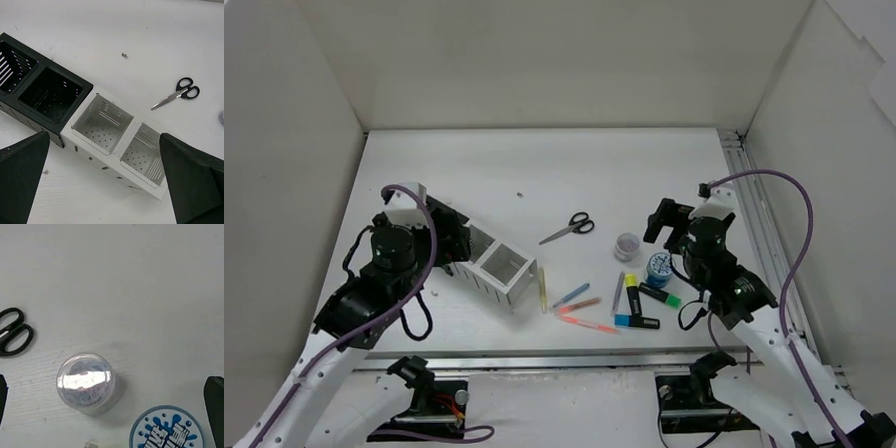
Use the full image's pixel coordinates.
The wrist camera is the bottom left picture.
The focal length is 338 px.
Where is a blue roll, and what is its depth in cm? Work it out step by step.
Pixel: (166, 444)
Edges: (130, 444), (203, 444)
Apparent size = 203 - 130 = 73 px
Actual size ≈ 6.0 cm
Depth = focal length · actual size / apparent size = 338 · 6.0 / 73 = 27.8 cm
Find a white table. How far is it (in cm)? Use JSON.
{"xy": [217, 235], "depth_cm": 41.5}
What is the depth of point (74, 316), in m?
0.422
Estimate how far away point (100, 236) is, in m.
0.457
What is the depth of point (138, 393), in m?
0.368
